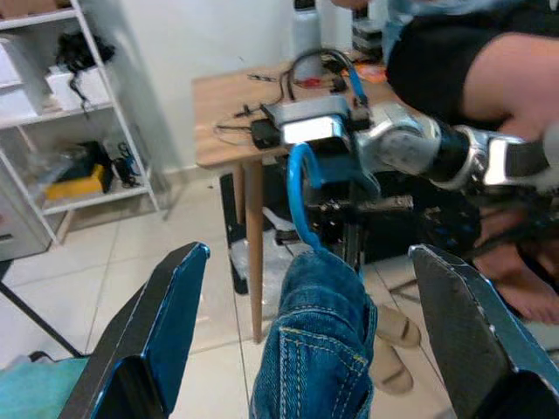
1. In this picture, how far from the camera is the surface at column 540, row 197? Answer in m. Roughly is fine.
0.35m
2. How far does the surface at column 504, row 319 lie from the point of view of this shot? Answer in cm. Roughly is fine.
7cm
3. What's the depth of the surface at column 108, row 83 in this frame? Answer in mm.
1418mm
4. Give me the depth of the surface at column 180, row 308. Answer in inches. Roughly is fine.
3in
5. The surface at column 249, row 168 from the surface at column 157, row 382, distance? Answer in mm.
886mm
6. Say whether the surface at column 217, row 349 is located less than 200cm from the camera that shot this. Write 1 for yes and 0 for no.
1
